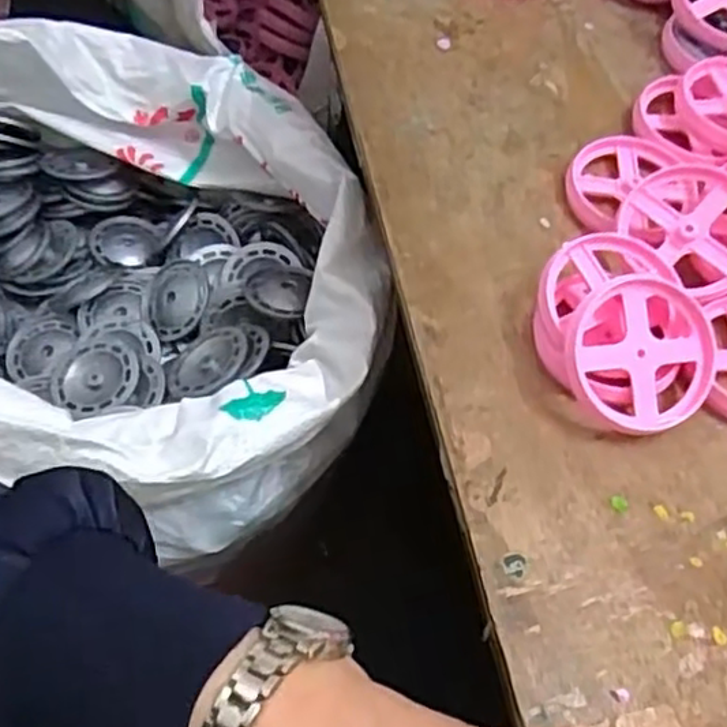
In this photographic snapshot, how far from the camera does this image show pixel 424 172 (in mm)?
416

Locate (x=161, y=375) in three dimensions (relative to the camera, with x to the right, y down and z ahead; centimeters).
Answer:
(-13.2, 0.8, 54.5)

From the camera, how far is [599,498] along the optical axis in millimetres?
331

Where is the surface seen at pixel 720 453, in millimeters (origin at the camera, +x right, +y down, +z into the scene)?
(151, 38, 347)

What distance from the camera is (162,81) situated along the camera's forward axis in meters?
0.61

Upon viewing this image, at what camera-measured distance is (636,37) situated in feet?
1.63

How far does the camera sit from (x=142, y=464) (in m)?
0.40

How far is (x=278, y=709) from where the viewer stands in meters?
0.23

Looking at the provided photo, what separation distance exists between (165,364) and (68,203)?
167 mm

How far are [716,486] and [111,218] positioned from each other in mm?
479

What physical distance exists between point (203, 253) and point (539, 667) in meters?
0.38

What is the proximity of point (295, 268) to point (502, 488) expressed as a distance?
276 mm

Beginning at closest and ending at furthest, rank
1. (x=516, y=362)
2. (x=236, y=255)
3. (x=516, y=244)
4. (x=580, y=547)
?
1. (x=580, y=547)
2. (x=516, y=362)
3. (x=516, y=244)
4. (x=236, y=255)

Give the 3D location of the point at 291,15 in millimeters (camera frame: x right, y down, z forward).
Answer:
(-73, -351, 840)

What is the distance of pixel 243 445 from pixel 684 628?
21.1 centimetres

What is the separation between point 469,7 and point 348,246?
16.6cm

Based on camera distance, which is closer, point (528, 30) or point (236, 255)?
point (528, 30)

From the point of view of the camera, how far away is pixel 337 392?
424 millimetres

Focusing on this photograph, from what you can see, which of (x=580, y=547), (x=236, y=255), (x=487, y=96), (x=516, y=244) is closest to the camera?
(x=580, y=547)

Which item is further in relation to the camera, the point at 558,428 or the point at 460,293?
the point at 460,293

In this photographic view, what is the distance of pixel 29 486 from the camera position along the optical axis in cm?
27.8

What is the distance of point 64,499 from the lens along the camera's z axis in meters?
0.27

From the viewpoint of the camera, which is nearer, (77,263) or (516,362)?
(516,362)
